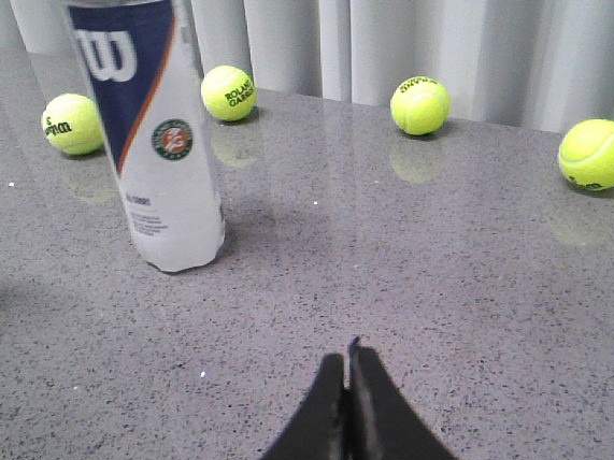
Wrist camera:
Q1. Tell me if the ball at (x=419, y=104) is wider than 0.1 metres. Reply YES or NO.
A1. NO

